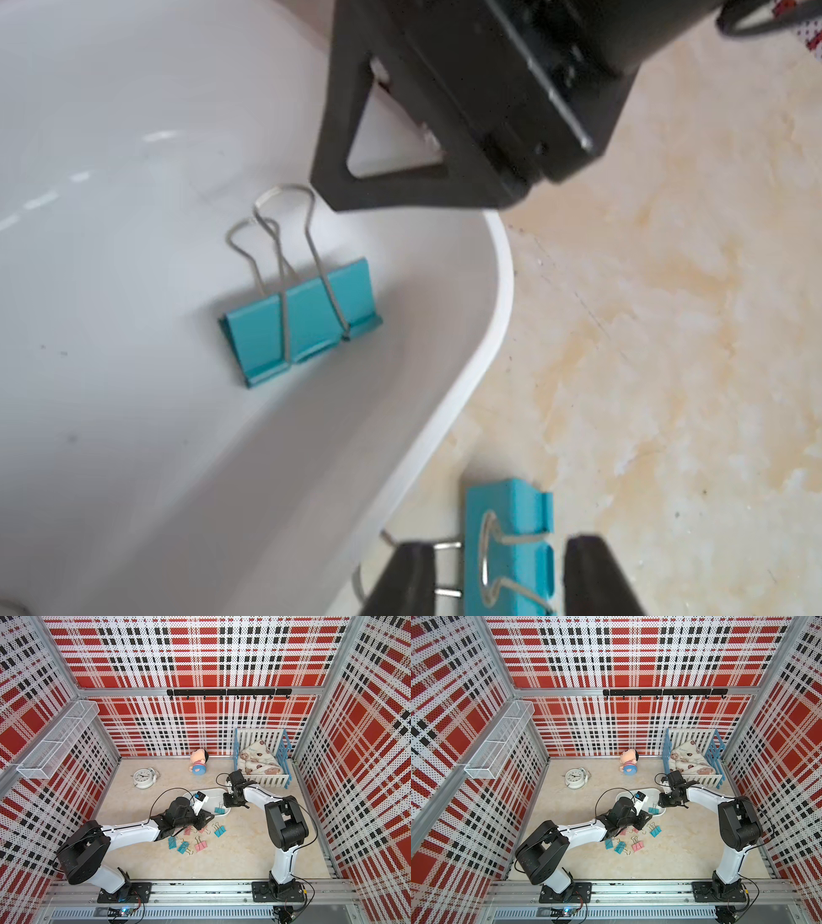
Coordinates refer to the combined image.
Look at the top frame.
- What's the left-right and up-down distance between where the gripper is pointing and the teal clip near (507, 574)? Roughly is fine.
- 0.00 metres to the right and 0.08 metres down
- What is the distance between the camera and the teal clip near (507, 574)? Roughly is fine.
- 0.18 metres
